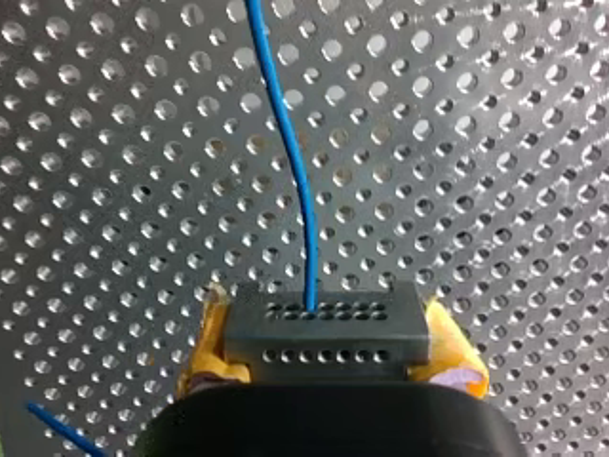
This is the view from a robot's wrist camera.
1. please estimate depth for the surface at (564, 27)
Approx. 0.254m.
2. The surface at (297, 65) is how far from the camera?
Approx. 0.262m.
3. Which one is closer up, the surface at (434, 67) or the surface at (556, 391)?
The surface at (434, 67).
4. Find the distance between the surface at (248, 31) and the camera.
Approx. 0.257m.
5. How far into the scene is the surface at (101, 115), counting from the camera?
Approx. 0.273m.
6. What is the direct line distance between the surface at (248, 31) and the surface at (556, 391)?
Approx. 0.265m.
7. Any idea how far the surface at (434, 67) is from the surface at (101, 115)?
Approx. 0.156m.
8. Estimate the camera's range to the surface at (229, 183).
Approx. 0.288m.
